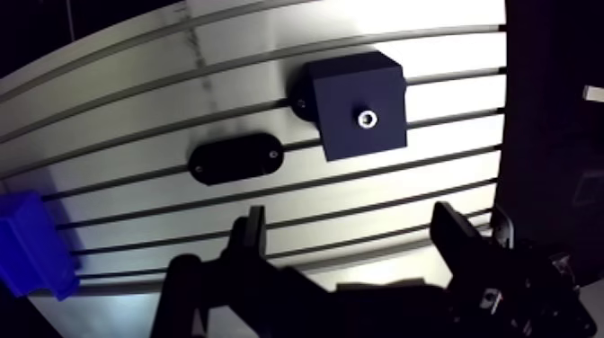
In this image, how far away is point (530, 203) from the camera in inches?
64.59

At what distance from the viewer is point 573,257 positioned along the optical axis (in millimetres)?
1933

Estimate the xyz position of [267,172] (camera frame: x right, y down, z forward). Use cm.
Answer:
(-2.3, 0.0, 36.5)

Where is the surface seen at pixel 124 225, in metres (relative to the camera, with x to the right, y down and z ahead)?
(-0.216, 0.069, 0.414)

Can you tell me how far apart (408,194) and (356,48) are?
191 millimetres

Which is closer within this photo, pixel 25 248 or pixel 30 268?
pixel 25 248

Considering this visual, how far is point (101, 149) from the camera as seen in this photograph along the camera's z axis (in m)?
0.361

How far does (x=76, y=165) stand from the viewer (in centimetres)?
36.7

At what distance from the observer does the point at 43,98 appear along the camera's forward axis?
31.9cm

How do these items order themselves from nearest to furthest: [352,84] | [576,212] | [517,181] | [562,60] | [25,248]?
[352,84]
[25,248]
[562,60]
[517,181]
[576,212]

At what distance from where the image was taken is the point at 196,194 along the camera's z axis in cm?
39.3

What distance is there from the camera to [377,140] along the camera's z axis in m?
0.290

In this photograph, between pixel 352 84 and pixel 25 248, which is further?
pixel 25 248

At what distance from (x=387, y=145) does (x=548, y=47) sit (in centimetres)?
156.4

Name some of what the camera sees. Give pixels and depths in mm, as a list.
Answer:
- block (341, 89): 266 mm

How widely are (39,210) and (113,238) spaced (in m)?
0.116

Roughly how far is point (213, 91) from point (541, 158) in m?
1.855

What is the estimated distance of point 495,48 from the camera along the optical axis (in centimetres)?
31.4
